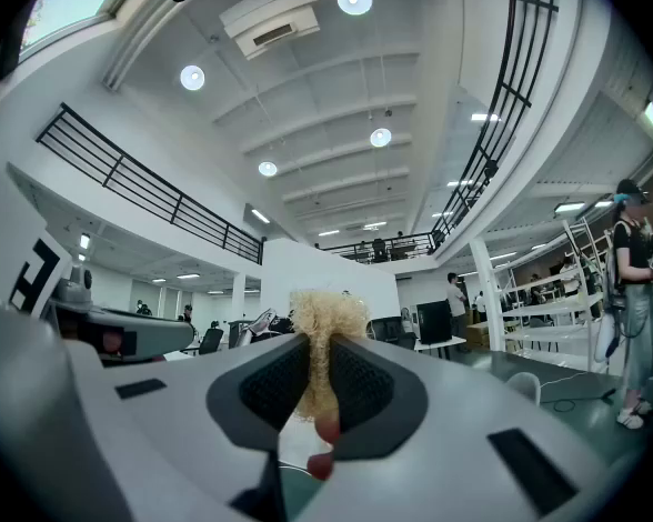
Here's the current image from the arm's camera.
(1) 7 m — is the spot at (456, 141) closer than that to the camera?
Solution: yep
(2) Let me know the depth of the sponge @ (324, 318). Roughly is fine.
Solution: approx. 0.1 m
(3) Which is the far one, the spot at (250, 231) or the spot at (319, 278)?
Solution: the spot at (250, 231)
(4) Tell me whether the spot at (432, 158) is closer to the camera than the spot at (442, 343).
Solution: nope
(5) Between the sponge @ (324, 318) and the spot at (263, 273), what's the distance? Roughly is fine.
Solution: approx. 4.9 m
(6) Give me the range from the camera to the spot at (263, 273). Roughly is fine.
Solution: approx. 4.7 m
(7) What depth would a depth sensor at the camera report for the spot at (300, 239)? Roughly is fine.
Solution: approx. 7.2 m
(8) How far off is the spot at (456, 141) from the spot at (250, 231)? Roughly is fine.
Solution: approx. 6.3 m
